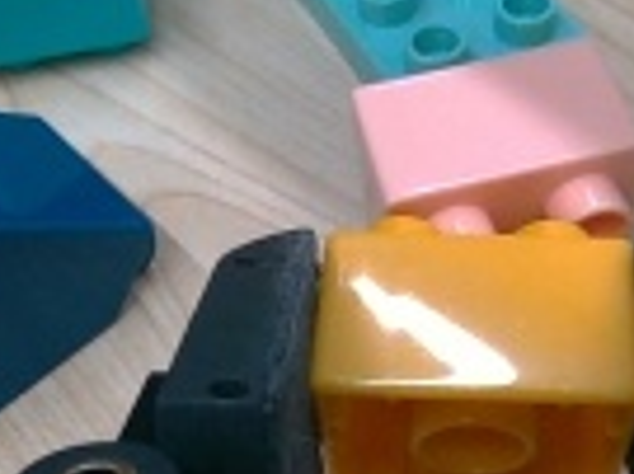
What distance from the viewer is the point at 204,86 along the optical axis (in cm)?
17.6

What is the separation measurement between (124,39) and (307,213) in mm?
49

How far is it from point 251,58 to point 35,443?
0.076 meters

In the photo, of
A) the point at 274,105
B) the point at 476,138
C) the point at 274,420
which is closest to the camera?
the point at 274,420

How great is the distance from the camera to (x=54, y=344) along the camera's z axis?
0.142 m

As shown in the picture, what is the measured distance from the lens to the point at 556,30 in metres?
0.159

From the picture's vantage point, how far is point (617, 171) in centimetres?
11.1

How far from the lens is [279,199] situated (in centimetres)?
15.9

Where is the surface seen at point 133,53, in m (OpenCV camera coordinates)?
(-0.032, -0.032, 0.184)

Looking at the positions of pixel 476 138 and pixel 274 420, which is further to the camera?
pixel 476 138

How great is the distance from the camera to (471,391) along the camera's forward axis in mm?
90

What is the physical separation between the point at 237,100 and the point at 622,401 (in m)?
0.100

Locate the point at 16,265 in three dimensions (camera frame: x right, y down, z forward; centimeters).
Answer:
(-3.7, 0.4, 12.9)

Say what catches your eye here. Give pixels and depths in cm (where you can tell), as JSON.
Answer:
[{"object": "pink brick", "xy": [495, 129], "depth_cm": 11.7}, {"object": "glossy orange plastic brick", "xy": [476, 377]}]

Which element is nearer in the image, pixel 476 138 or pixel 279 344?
pixel 279 344

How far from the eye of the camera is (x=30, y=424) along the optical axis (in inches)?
5.53

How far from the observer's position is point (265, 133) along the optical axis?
16.8cm

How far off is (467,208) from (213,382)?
47 mm
